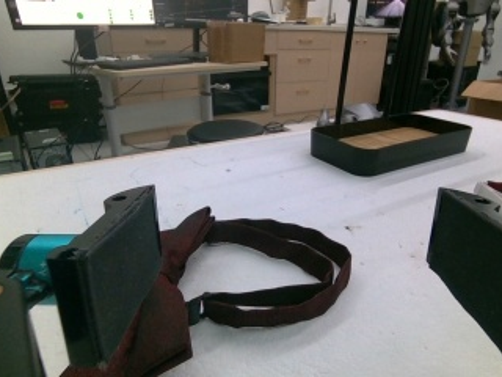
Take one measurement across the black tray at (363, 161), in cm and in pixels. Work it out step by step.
Physical size ≈ 19.9 cm
Opposite edges: (314, 155), (470, 132)
Apparent size = √((470 − 314)² + (155 − 132)²) = 158 px
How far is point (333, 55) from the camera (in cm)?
288.0
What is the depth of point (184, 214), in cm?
27.7
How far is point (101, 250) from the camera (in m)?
0.069
